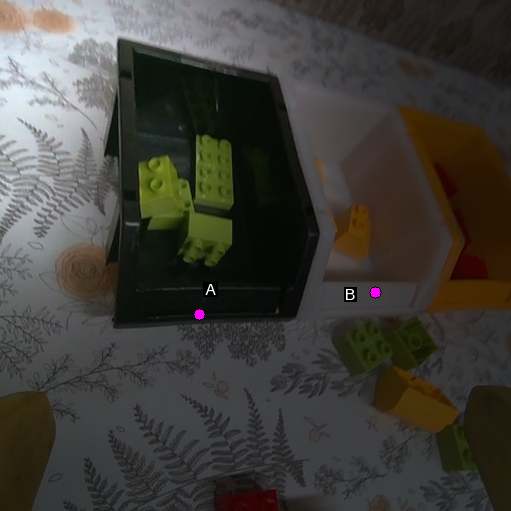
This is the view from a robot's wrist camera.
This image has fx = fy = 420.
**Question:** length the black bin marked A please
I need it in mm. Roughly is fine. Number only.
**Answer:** 181

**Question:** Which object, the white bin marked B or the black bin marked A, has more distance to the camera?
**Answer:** white bin

